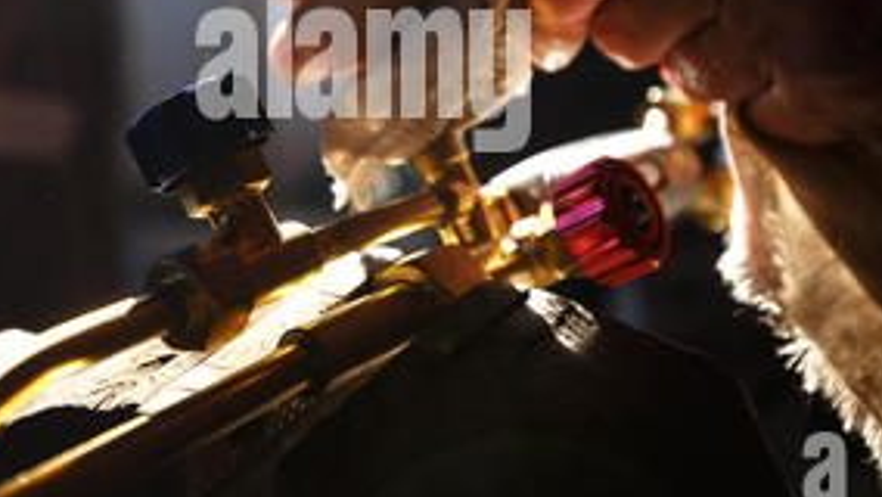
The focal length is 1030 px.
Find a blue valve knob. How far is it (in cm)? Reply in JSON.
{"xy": [194, 135], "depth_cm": 22.0}
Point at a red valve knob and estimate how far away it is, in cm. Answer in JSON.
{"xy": [610, 222], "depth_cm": 24.2}
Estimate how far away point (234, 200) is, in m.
0.227
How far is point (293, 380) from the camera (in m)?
0.203
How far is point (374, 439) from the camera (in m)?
0.182
